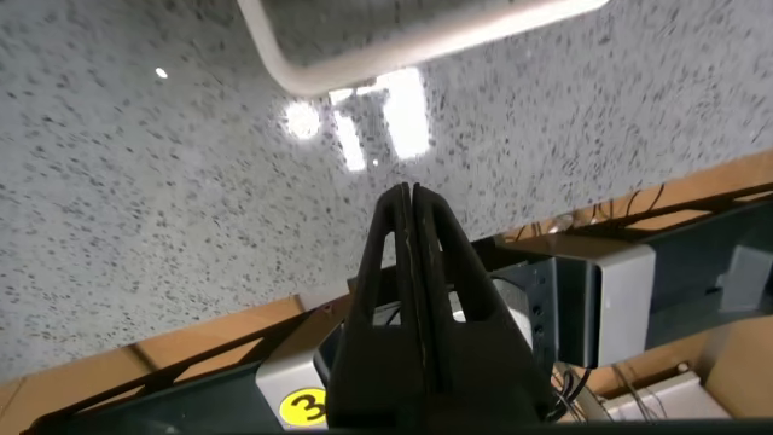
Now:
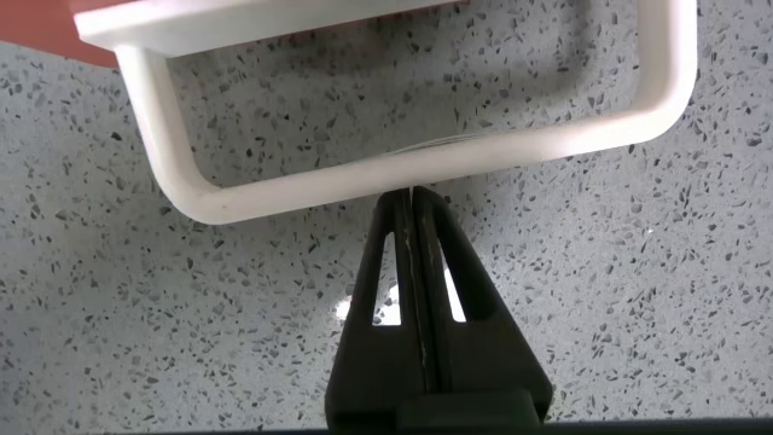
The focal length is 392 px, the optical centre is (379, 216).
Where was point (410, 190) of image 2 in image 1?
on the gripper
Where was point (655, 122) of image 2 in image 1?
out of view
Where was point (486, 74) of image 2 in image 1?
out of view
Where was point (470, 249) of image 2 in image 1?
on the gripper
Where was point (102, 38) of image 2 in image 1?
out of view
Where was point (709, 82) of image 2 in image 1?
out of view
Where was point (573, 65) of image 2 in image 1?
out of view
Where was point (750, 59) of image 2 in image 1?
out of view
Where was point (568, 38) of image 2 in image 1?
out of view
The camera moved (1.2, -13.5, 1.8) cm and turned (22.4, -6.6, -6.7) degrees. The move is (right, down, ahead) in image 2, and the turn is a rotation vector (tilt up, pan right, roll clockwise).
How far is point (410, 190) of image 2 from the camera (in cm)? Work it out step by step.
Same point in image 1: it moves with the camera, so can't triangulate
Depth ≈ 11.3 cm
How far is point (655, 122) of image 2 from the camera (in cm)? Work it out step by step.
Same point in image 1: out of view, so can't triangulate
Depth ≈ 10.0 cm
